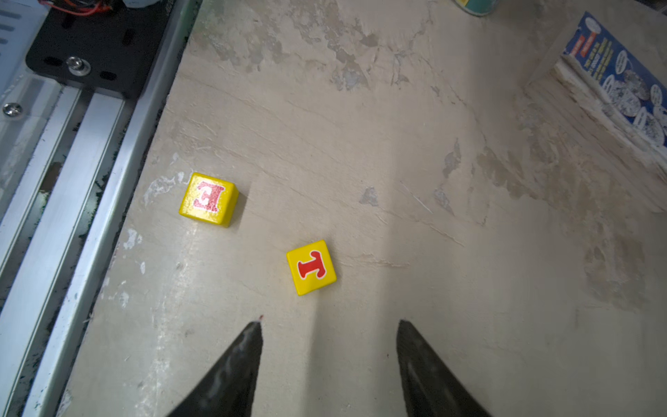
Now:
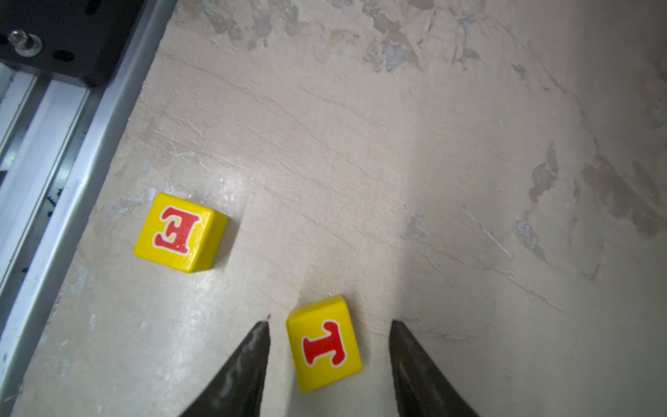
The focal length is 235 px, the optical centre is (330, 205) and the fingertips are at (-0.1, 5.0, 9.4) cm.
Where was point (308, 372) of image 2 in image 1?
[302, 282]
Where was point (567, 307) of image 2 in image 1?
[467, 244]
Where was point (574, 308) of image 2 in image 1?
[471, 244]
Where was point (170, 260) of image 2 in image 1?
[205, 216]
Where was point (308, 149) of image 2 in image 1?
[293, 144]
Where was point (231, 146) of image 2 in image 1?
[238, 142]
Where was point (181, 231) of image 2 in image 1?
[212, 197]
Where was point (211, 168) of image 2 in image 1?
[224, 157]
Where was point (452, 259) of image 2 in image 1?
[393, 215]
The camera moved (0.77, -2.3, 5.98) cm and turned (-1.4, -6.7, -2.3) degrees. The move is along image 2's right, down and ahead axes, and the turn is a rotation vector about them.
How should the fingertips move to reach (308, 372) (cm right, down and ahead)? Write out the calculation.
Match in image 1: (302, 282)
Lens distortion: small
Corrected for the turn = (302, 282) rotated by (1.4, 6.7, 2.3) degrees = (327, 275)
Shift in y = 275 − 372 = -97 px
Pixels from centre = 275 − 205 = 70 px
Depth = (focal length × move down − pixels from centre × move ahead) ÷ shift = (235 × (-2.3) − 70 × 5.98) ÷ (-97) = (-540.5 − 418.6) ÷ (-97) = -959.1 ÷ (-97) = 9.9 cm
Right of the camera ≈ -0.9 cm
Down from the camera ≈ 6.6 cm
From the fingertips = (right, down, depth) − fingertips = (-0.9, 6.6, 9.9) − (-0.1, 5.0, 9.4) = (-0.8, 1.6, 0.5) cm
Between the fingers? maybe
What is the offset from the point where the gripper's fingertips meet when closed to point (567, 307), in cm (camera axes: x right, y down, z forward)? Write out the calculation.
Match in image 1: (467, 244)
Lens distortion: small
Corrected for the turn = (467, 244) rotated by (1.4, 6.7, 2.3) degrees = (504, 247)
Shift in x = 504 − 567 = -63 px
Pixels from centre = 504 − 330 = 174 px
Depth = (focal length × move right − pixels from centre × move ahead) ÷ shift = (235 × 0.77 − 174 × 5.98) ÷ (-63) = (180.95 − 1040.52) ÷ (-63) = -859.57 ÷ (-63) = 13.6 cm
Right of the camera ≈ 13.8 cm
Down from the camera ≈ 5.5 cm
From the fingertips = (right, down, depth) − fingertips = (13.8, 5.5, 13.6) − (-0.1, 5.0, 9.4) = (13.9, 0.5, 4.2) cm
Between the fingers? no
